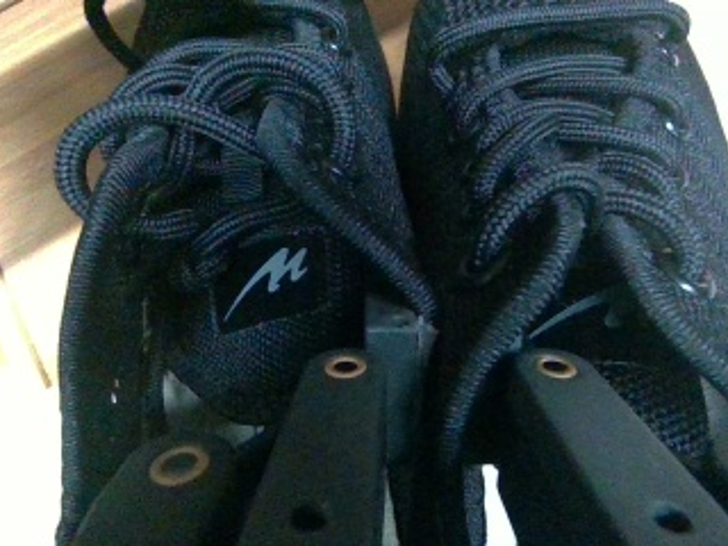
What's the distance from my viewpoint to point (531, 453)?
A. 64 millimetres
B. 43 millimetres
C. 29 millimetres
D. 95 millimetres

A

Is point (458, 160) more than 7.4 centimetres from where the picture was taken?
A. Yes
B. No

A

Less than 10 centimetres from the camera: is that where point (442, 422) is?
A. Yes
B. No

A

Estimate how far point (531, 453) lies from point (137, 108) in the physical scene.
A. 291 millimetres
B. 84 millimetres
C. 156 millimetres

B

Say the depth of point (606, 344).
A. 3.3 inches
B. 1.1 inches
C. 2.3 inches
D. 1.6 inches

A

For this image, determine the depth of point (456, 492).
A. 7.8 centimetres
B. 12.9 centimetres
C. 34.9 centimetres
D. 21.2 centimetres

A

